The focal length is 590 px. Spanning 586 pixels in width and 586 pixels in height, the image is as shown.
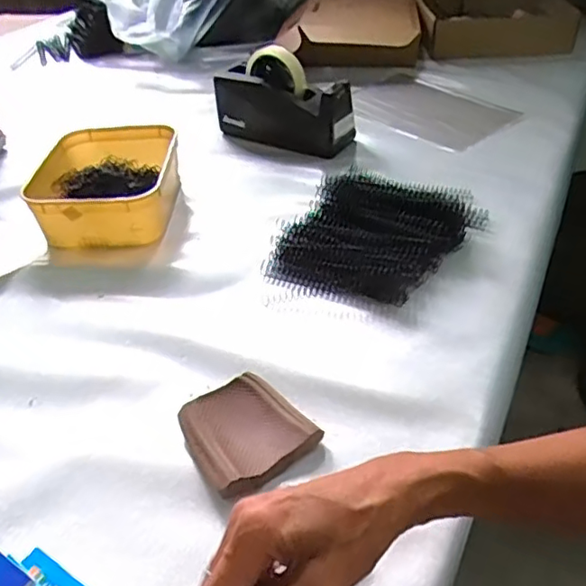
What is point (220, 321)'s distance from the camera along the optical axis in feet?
1.89

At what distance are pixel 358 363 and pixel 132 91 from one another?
821 mm

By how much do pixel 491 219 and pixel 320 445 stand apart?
1.247 feet

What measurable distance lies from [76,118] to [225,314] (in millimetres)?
642

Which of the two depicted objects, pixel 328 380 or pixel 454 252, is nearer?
pixel 328 380

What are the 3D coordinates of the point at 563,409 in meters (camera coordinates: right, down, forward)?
(0.740, 0.320, 1.610)

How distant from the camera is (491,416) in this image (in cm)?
47.0

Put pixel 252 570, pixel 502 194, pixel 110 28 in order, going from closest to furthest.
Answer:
pixel 252 570, pixel 502 194, pixel 110 28

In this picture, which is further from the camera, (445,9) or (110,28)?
(445,9)

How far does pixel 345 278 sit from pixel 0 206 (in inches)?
18.94

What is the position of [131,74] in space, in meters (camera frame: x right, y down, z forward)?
(-0.316, -0.427, 1.149)

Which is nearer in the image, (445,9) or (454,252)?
(454,252)

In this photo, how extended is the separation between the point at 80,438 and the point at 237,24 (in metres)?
1.01

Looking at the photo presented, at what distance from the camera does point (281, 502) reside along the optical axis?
0.28 meters

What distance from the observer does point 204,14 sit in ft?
3.80

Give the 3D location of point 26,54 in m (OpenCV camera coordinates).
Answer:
(-0.576, -0.516, 1.271)

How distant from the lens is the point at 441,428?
45.3cm

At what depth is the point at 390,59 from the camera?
1071 mm

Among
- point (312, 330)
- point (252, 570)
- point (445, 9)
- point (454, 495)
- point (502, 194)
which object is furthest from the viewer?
point (445, 9)

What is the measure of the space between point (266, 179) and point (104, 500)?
20.43 inches

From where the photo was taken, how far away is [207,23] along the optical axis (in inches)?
46.53

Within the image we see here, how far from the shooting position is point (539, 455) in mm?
313

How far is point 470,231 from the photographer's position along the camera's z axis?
0.67 m
